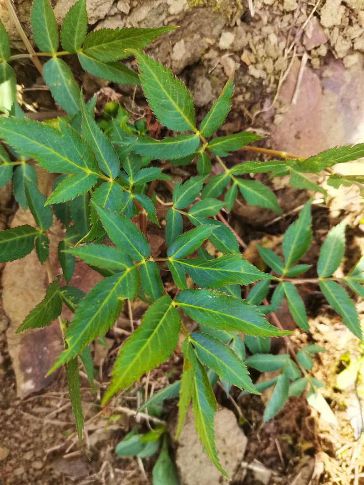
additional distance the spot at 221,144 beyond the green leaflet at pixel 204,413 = 7 cm
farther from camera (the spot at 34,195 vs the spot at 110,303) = The spot at 34,195
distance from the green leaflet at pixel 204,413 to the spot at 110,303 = 7 cm
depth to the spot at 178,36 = 30 cm
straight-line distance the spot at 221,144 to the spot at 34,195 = 13 cm
